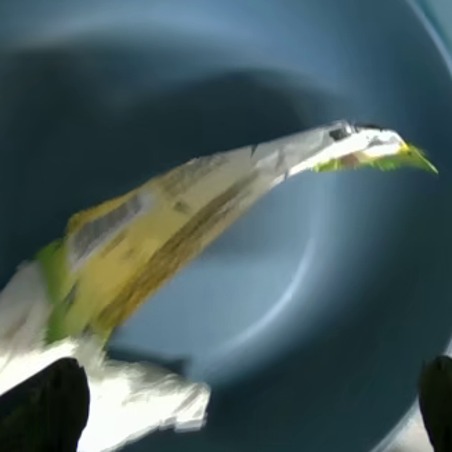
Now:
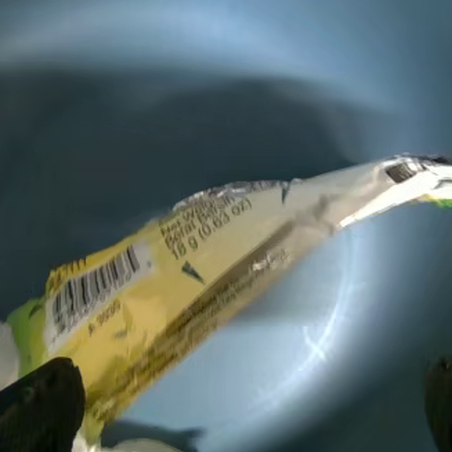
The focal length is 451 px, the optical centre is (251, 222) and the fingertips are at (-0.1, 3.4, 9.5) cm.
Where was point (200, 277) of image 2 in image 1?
[186, 211]
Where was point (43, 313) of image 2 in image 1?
[65, 243]
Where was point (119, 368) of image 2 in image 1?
[127, 280]
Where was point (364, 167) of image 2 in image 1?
[312, 130]
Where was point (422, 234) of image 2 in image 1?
[369, 195]
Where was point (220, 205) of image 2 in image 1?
[205, 162]
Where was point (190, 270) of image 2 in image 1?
[179, 207]
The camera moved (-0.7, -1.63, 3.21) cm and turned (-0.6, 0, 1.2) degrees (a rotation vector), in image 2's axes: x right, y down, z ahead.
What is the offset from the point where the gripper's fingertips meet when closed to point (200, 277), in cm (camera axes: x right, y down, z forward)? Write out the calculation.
Match in image 1: (186, 211)
Lens distortion: small
With the camera's turn undone = (186, 211) rotated by (0.6, 0, -1.2) degrees = (186, 208)
Shift in y = 208 - 277 = -69 px
Pixels from centre = 208 - 222 = -14 px
Depth = (focal length · move down - pixels from centre · move ahead) / shift = (451 · (-1.63) - (-14) · 3.21) / (-69) = (-735.13 - (-44.94)) / (-69) = -690.19 / (-69) = 10.0 cm
Right of the camera = (x - centre x) · depth / focal length = (200 - 251) · 10.0 / 451 = -1.1 cm
Down from the camera = (y - centre y) · depth / focal length = (277 - 222) · 10.0 / 451 = 1.2 cm
From the fingertips = (right, down, depth) - fingertips = (-1.1, 1.2, 10.0) - (-0.1, 3.4, 9.5) = (-1.0, -2.2, 0.5) cm
If I closed now, would that point be between the fingertips? maybe
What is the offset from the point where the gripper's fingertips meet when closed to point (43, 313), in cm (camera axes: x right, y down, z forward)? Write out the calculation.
Match in image 1: (65, 243)
Lens distortion: small
With the camera's turn undone = (65, 243) rotated by (0.6, 0, -1.2) degrees = (66, 242)
Shift in y = 242 - 313 = -71 px
Pixels from centre = 242 - 222 = 20 px
Depth = (focal length · move down - pixels from centre · move ahead) / shift = (451 · (-1.63) - 20 · 3.21) / (-71) = (-735.13 - 64.2) / (-71) = -799.33 / (-71) = 11.3 cm
Right of the camera = (x - centre x) · depth / focal length = (43 - 251) · 11.3 / 451 = -5.2 cm
Down from the camera = (y - centre y) · depth / focal length = (313 - 222) · 11.3 / 451 = 2.3 cm
From the fingertips = (right, down, depth) - fingertips = (-5.2, 2.3, 11.3) - (-0.1, 3.4, 9.5) = (-5.1, -1.1, 1.8) cm
If I closed now, would that point be between the fingertips? no
